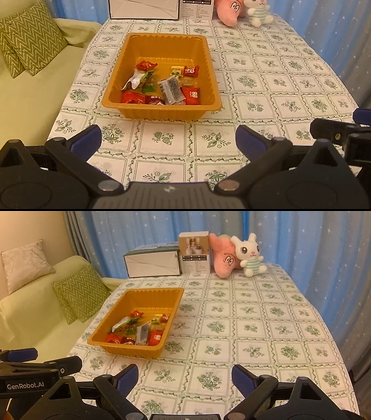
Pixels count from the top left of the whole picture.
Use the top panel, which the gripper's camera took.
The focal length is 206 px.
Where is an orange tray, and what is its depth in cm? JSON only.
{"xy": [163, 40], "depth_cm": 55.4}
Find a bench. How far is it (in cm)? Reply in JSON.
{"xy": [270, 78], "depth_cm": 51.5}
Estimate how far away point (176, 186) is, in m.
0.060
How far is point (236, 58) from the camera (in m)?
0.583
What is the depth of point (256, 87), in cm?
48.9
